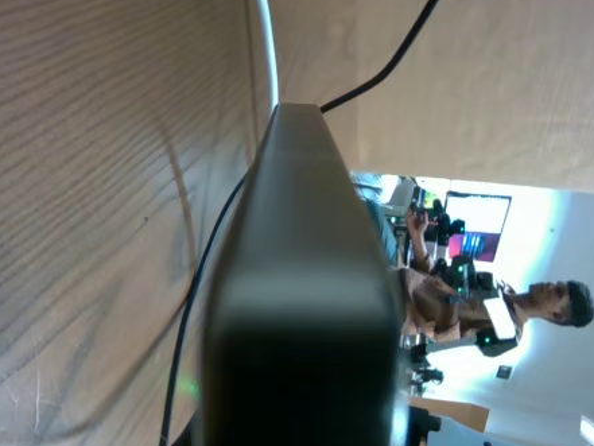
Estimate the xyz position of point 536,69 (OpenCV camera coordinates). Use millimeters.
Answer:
(350, -225, 648)

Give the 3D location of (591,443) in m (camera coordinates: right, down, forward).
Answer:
(2.468, 1.851, 3.725)

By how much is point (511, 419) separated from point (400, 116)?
4242 mm

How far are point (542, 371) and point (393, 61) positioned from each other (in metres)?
4.029

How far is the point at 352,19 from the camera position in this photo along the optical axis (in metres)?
0.668

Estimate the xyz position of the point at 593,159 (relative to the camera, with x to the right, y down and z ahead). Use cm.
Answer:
(46.0, -9.9, 69.2)

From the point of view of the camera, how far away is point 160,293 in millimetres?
268

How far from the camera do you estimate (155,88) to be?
23.8cm

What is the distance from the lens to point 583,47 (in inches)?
24.13

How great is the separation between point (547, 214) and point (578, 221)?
209 mm

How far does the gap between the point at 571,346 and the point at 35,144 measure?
439.0 centimetres

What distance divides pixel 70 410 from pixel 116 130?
0.454 ft

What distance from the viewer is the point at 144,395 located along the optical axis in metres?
0.264

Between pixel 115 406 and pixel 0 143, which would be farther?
pixel 115 406

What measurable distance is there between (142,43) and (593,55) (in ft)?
2.110

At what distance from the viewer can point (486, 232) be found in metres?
2.684

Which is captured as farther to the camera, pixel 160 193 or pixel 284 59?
pixel 284 59

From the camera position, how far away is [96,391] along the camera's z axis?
222mm

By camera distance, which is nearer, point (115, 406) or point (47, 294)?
point (47, 294)

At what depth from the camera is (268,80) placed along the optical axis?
389 mm

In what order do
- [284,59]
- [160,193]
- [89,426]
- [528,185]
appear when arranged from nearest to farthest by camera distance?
[89,426] < [160,193] < [284,59] < [528,185]

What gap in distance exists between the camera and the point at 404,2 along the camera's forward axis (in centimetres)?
65.5

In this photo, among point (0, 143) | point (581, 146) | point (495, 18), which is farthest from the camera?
point (581, 146)
